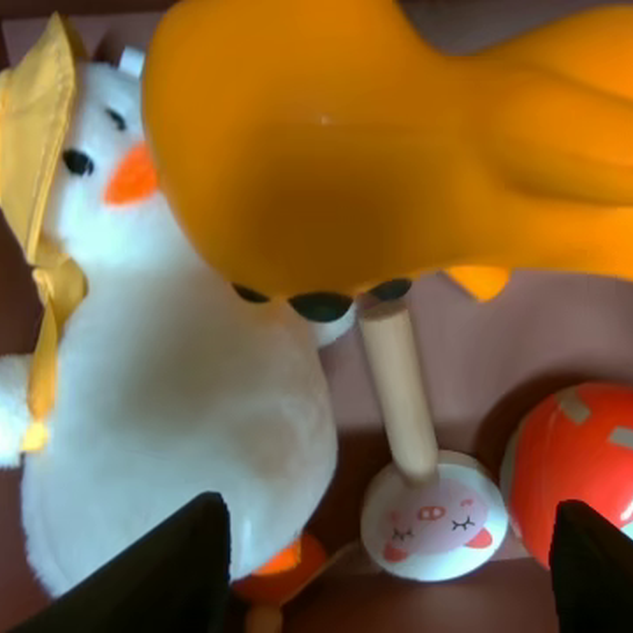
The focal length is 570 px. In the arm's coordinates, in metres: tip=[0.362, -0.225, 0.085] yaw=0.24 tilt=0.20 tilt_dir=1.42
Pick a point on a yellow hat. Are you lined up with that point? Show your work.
Yellow hat: pixel (13, 136)
Where the gripper would land: (370, 354)
Error right in the picture ≈ -0.074 m
Error up in the picture ≈ 0.062 m
Picture right, in the arm's axes = (cos(yaw), sin(yaw)) = (cos(0.24), sin(0.24)) = (0.971, 0.238)
Picture up, in the arm's axes = (-sin(yaw), cos(yaw)) = (-0.238, 0.971)
Move = error right · picture right + error up · picture up = -0.074 · (0.971, 0.238) + 0.062 · (-0.238, 0.971) = (-0.087, 0.043) m
New position = tip + move = (0.362, -0.225) + (-0.087, 0.043) = (0.275, -0.182) m
Distance to move = √((-0.087)² + 0.043²) = 0.097 m
Lined up (within 0.02 m)? 0.097 ≥ 0.02, so no
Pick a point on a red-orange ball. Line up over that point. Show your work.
Red-orange ball: pixel (614, 466)
Where the gripper would land: (370, 354)
Error right in the picture ≈ 0.062 m
Error up in the picture ≈ -0.017 m
Picture right, in the arm's axes = (cos(yaw), sin(yaw)) = (cos(0.24), sin(0.24)) = (0.971, 0.238)
Picture up, in the arm's axes = (-sin(yaw), cos(yaw)) = (-0.238, 0.971)
Move = error right · picture right + error up · picture up = 0.062 · (0.971, 0.238) + (-0.017) · (-0.238, 0.971) = (0.064, -0.002) m
New position = tip + move = (0.362, -0.225) + (0.064, -0.002) = (0.426, -0.227) m
Distance to move = √(0.064² + (-0.002)²) = 0.064 m
Already lined up (within 0.02 m)? 0.064 ≥ 0.02, so no
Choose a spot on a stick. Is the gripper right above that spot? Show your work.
Stick: pixel (400, 391)
Where the gripper would land: (370, 354)
Error right in the picture ≈ 0.010 m
Error up in the picture ≈ -0.011 m
Picture right, in the arm's axes = (cos(yaw), sin(yaw)) = (cos(0.24), sin(0.24)) = (0.971, 0.238)
Picture up, in the arm's axes = (-sin(yaw), cos(yaw)) = (-0.238, 0.971)
Move = error right · picture right + error up · picture up = 0.010 · (0.971, 0.238) + (-0.011) · (-0.238, 0.971) = (0.012, -0.008) m
New position = tip + move = (0.362, -0.225) + (0.012, -0.008) = (0.374, -0.233) m
Distance to move = √(0.012² + (-0.008)²) = 0.014 m
Lined up (within 0.02 m)? 0.014 < 0.02, so yes
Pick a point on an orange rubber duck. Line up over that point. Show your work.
Orange rubber duck: pixel (410, 143)
Where the gripper would land: (370, 354)
Error right in the picture ≈ 0.005 m
Error up in the picture ≈ 0.061 m
Picture right, in the arm's axes = (cos(yaw), sin(yaw)) = (cos(0.24), sin(0.24)) = (0.971, 0.238)
Picture up, in the arm's axes = (-sin(yaw), cos(yaw)) = (-0.238, 0.971)
Move = error right · picture right + error up · picture up = 0.005 · (0.971, 0.238) + 0.061 · (-0.238, 0.971) = (-0.010, 0.060) m
New position = tip + move = (0.362, -0.225) + (-0.010, 0.060) = (0.352, -0.165) m
Distance to move = √((-0.010)² + 0.060²) = 0.061 m
Already lined up (within 0.02 m)? 0.061 ≥ 0.02, so no
